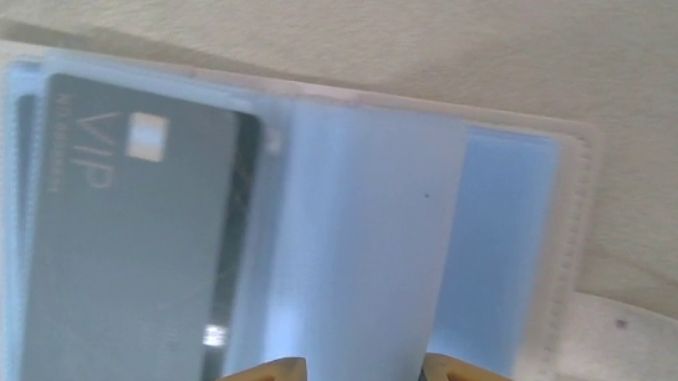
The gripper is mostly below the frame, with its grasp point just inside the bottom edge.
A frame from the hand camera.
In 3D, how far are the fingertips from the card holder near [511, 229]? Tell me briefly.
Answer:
Around 5.3 cm to the card holder near [511, 229].
